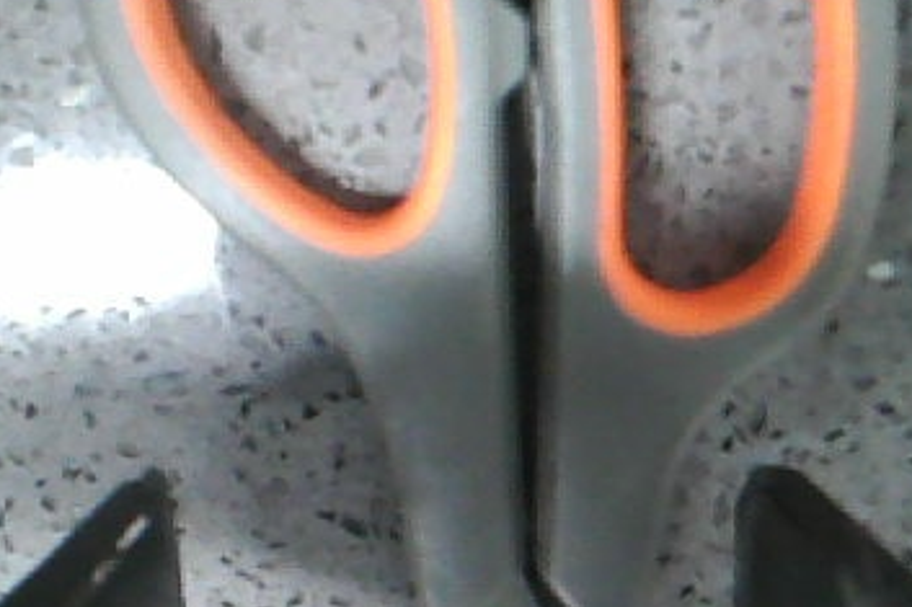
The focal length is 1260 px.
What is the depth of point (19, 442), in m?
0.142
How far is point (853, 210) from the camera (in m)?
0.124
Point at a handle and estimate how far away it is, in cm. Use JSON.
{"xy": [639, 352], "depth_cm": 12.7}
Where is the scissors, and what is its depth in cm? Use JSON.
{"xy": [536, 445], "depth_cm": 13.3}
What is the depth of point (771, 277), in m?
0.126
